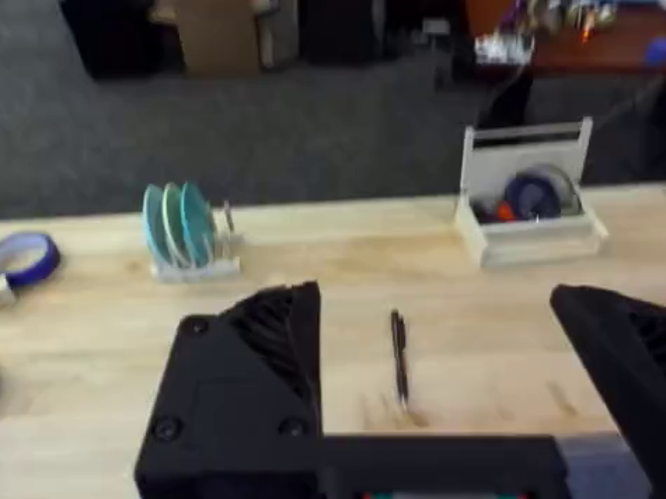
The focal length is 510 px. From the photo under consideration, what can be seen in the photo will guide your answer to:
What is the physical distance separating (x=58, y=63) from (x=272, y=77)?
1527 mm

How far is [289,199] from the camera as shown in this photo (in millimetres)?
2288

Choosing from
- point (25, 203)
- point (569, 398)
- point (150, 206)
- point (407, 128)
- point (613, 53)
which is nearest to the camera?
point (569, 398)

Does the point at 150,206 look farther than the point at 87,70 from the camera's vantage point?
No

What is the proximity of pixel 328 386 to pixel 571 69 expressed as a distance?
1.310 metres

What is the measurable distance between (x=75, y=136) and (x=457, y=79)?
2204 millimetres

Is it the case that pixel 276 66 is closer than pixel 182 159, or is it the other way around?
pixel 182 159

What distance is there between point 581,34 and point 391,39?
88.15 inches

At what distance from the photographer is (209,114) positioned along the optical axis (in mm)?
2904

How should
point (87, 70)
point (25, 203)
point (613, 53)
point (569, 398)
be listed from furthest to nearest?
point (87, 70), point (25, 203), point (613, 53), point (569, 398)

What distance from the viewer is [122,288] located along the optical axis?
715 mm

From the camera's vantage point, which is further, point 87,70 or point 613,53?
point 87,70

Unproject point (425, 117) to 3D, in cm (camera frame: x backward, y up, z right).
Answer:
(-283.6, 72.9, 50.9)

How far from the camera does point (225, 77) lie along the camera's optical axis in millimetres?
3262

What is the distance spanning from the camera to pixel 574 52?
59.98 inches

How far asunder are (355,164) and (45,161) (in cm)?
157.8

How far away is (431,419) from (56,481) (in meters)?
0.400

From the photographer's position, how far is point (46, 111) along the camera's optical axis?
9.756ft

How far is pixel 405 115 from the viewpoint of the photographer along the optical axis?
2.854 m

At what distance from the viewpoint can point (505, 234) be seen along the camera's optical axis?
735mm

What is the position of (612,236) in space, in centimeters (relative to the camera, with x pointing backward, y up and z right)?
(-78.4, 2.0, 42.2)

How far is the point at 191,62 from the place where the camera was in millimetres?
3233

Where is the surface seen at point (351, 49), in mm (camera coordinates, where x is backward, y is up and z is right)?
(-3353, 1303, 117)
